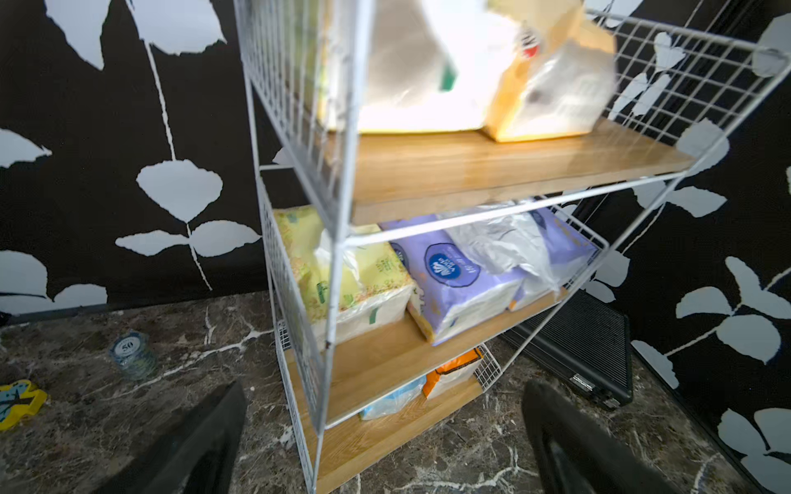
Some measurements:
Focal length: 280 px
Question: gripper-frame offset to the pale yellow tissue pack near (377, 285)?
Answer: left 0.9 centimetres / down 4.1 centimetres / forward 11.9 centimetres

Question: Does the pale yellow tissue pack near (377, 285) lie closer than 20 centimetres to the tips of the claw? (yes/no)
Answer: yes

